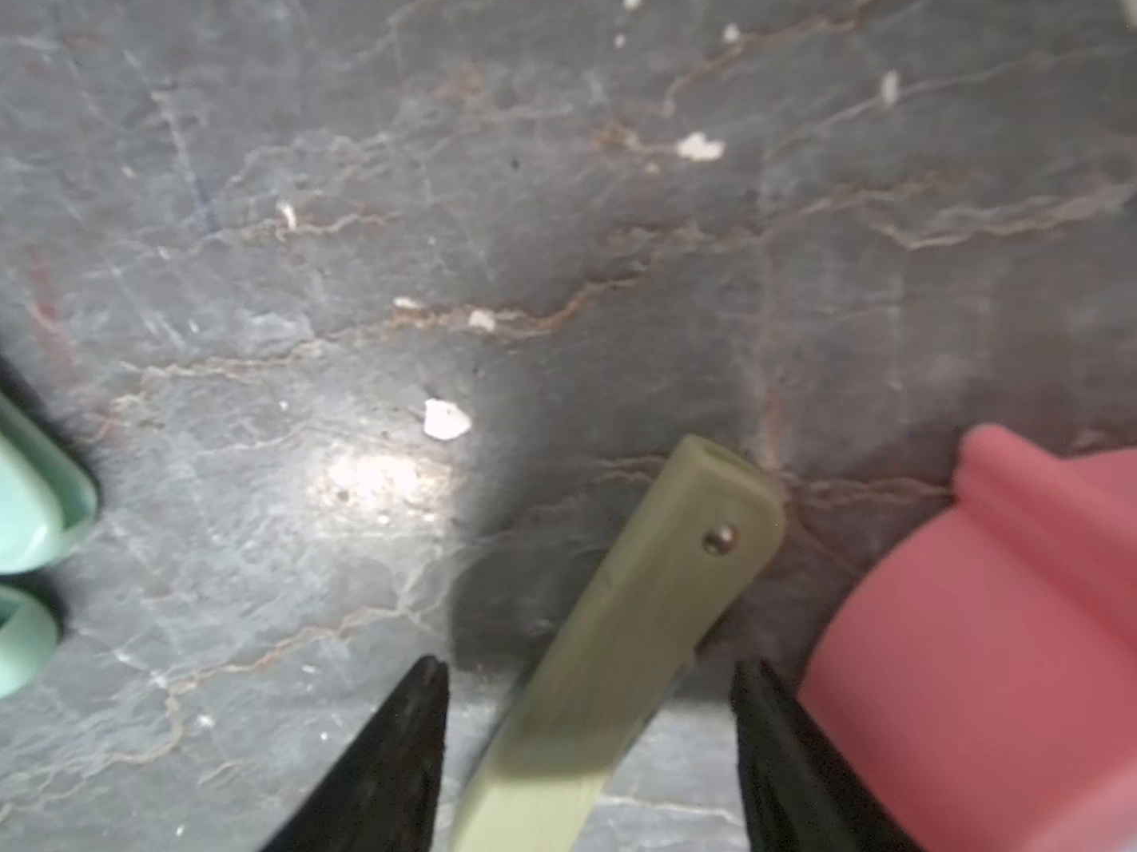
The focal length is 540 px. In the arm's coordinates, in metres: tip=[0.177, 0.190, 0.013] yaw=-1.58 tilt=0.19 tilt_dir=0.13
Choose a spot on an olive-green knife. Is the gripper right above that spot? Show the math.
Olive-green knife: at (656, 599)
Where the gripper would land: (600, 681)
Offset right in the image ~ 0.009 m
Offset up in the image ~ 0.019 m
Image right, in the arm's axes = (cos(yaw), sin(yaw)) = (cos(-1.58), sin(-1.58)) = (-0.009, -1.000)
Image up, in the arm's axes = (-sin(yaw), cos(yaw)) = (1.000, -0.009)
Move = offset right * image right + offset up * image up = 0.009 * (-0.009, -1.000) + 0.019 * (1.000, -0.009) = (0.019, -0.009) m
Target = tip + move = (0.177, 0.190) + (0.019, -0.009) = (0.196, 0.181) m
Length of the move = sqrt(0.019**2 + (-0.009)**2) = 0.021 m
Lined up (within 0.02 m)? 0.021 >= 0.02, so no
